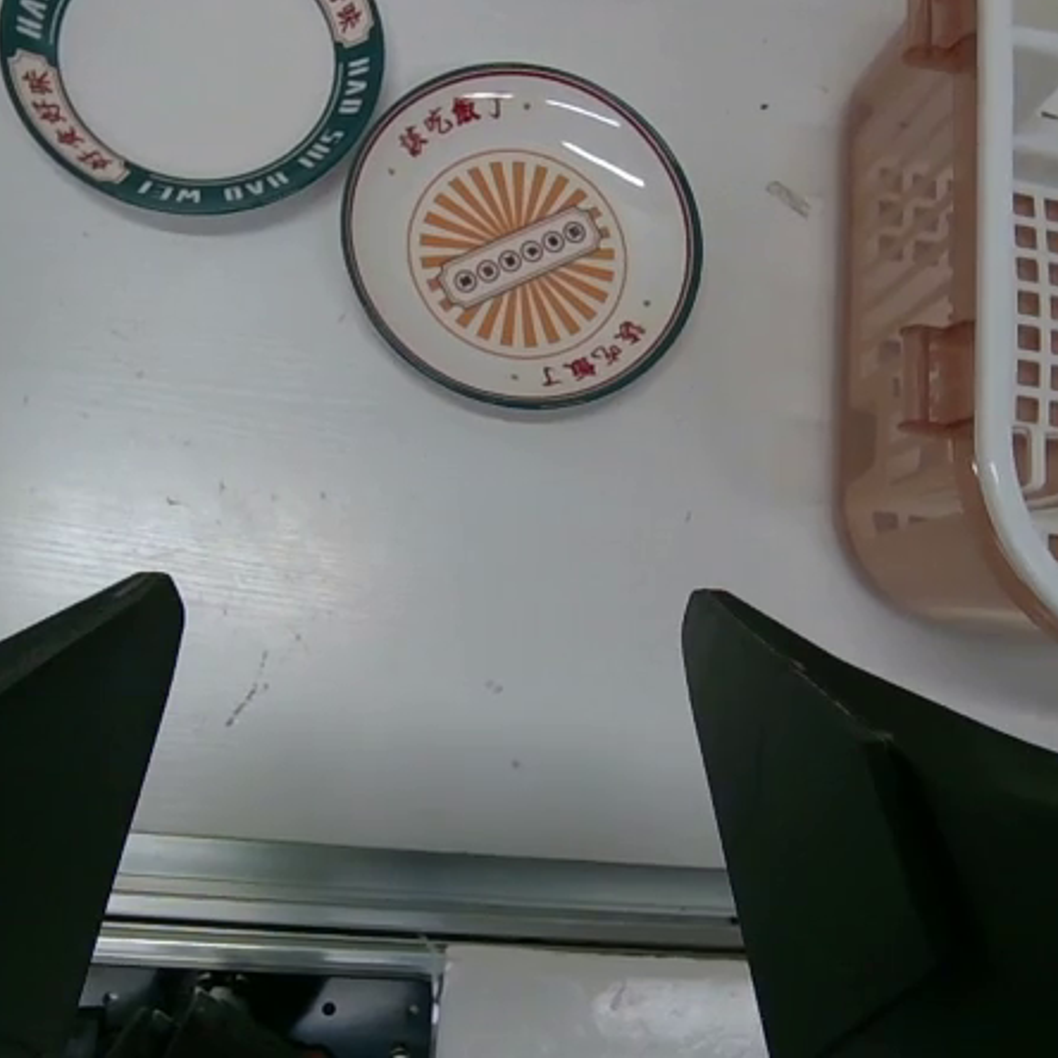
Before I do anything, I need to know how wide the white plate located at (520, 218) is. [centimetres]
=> 20.0 centimetres wide.
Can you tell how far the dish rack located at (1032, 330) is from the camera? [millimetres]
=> Its depth is about 555 millimetres.
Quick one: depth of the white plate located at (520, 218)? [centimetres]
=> About 52.8 centimetres.
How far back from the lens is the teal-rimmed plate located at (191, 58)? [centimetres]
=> Roughly 50.8 centimetres.
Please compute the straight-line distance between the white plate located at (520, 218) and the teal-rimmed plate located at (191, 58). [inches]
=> They're about 7.9 inches apart.
